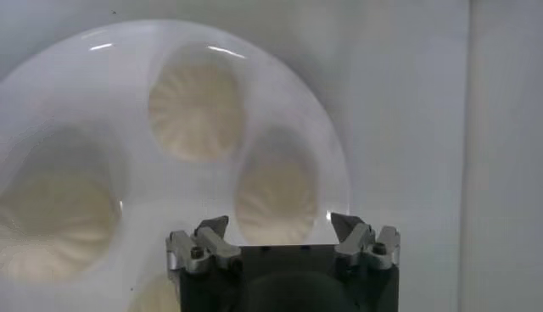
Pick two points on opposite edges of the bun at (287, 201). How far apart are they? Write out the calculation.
True span ≈ 8.1 cm
Edges: (236, 203), (316, 201)
Span in pixels = √((316 − 236)² + (203 − 201)²) = 80 px
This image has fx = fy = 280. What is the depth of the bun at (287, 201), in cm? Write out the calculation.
Depth = focal length × true span / span in pixels = 280 × 8.1 / 80 = 28.4 cm
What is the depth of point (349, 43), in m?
0.301
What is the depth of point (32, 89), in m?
0.208
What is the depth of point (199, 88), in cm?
25.1
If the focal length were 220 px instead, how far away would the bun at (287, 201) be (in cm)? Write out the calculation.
Depth = focal length × true span / span in pixels = 220 × 8.1 / 80 = 22.3 cm
